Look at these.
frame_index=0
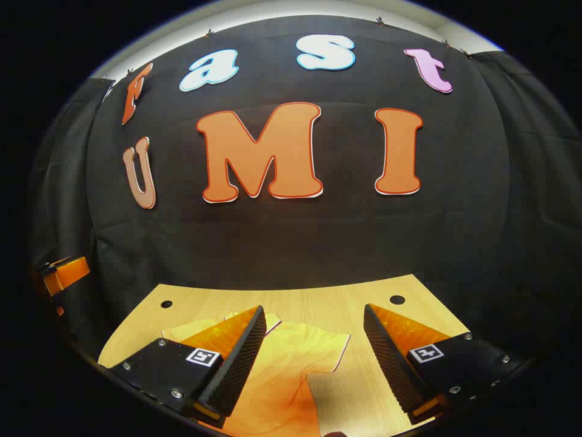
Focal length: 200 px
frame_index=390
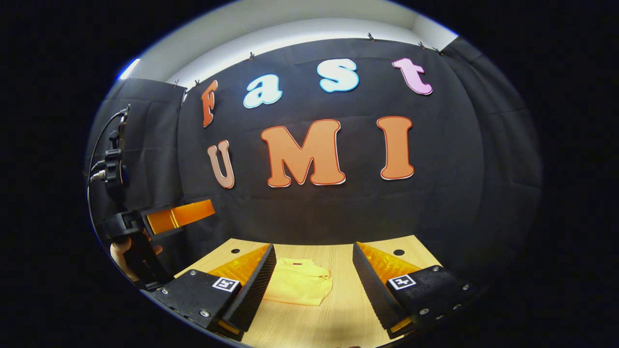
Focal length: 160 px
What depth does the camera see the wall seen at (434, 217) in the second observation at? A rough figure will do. Roughly 57cm.
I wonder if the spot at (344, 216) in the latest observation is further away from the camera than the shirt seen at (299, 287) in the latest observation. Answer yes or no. Yes
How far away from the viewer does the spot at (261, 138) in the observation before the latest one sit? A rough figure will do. 47cm, roughly.
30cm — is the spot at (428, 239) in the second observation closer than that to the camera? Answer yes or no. No
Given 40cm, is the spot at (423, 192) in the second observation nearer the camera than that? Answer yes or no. No
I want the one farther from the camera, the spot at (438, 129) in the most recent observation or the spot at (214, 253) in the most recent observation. It's the spot at (214, 253) in the most recent observation.
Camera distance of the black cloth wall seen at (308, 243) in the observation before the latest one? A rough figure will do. Roughly 58cm from the viewpoint.
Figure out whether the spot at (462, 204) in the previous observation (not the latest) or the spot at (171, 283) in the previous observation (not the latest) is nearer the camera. The closer one is the spot at (462, 204) in the previous observation (not the latest).
